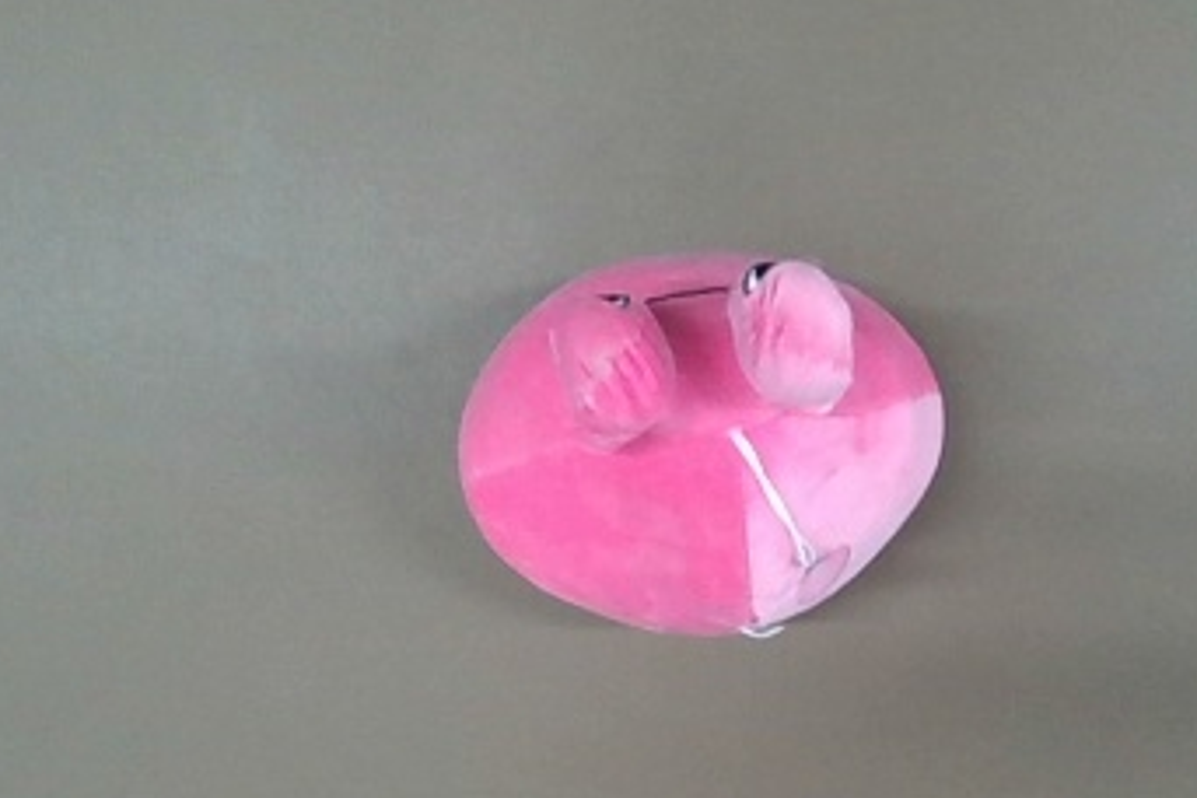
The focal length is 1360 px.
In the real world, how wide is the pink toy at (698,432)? 18.6 cm.
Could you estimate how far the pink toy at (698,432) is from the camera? 47.0 cm.
